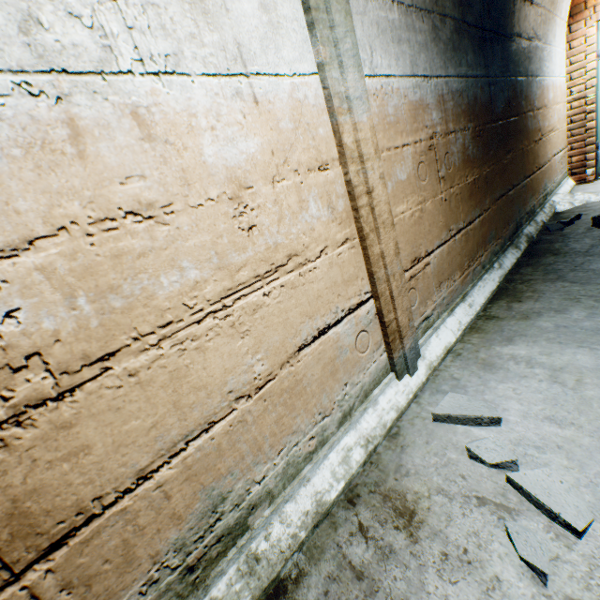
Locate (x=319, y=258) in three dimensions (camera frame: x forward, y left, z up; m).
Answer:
(1.24, -0.08, 0.17)

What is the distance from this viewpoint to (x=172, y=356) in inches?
34.2

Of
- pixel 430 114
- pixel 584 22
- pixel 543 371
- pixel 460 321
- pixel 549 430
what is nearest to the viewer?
pixel 549 430

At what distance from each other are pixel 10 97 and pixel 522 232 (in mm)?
3930

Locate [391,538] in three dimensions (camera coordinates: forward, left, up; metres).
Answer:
(1.06, -0.32, -0.85)

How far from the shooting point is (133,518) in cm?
82

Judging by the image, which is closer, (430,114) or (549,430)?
(549,430)

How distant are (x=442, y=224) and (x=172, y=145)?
172 cm

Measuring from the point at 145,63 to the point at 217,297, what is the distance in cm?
65

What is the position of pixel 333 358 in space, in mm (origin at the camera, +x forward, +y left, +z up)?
(1328, -147, -259)

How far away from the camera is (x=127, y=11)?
2.49ft

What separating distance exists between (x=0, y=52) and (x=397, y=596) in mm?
1708

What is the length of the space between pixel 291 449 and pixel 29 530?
2.53 ft

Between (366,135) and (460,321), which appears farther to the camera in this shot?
(460,321)

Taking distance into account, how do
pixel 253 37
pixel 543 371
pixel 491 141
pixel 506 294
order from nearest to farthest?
pixel 253 37, pixel 543 371, pixel 506 294, pixel 491 141

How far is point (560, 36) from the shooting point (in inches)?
160

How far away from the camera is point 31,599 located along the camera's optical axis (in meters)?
0.68

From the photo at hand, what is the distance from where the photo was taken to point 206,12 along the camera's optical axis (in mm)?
890

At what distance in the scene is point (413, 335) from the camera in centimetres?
172

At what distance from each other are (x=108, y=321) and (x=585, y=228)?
426 cm

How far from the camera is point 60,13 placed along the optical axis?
673 mm

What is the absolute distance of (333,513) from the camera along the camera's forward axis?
3.96 ft

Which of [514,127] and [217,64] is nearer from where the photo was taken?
[217,64]
